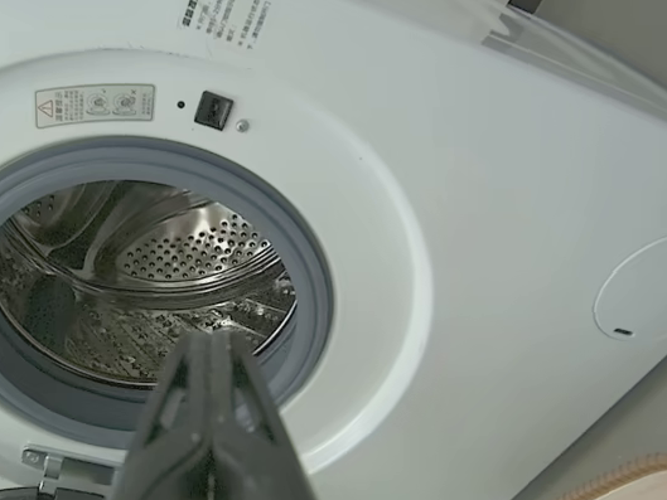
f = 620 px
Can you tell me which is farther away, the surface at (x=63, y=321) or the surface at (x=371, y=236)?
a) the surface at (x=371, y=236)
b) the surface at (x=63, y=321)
b
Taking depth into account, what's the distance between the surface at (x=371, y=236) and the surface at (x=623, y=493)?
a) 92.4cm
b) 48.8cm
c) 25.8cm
c
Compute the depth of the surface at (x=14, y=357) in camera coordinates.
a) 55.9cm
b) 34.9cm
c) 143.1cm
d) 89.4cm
a
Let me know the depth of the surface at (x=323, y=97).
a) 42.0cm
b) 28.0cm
a
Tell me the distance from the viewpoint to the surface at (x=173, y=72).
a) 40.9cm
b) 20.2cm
a
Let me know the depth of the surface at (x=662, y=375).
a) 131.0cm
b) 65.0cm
b
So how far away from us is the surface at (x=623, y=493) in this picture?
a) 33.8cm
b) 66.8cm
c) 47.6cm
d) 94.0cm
c
